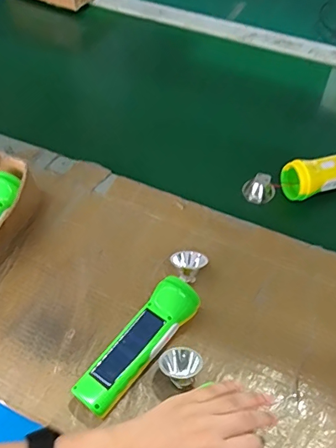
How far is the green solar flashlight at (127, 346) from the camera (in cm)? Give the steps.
Edge pixels: (189, 284), (85, 407)
Real size ~ 17.3 cm
Size in the image = sqrt((189 - 85)**2 + (407 - 284)**2) = 161 px
Focal length ~ 440 px
Depth = focal length * real size / size in the image = 440 * 17.3 / 161 = 47.3 cm
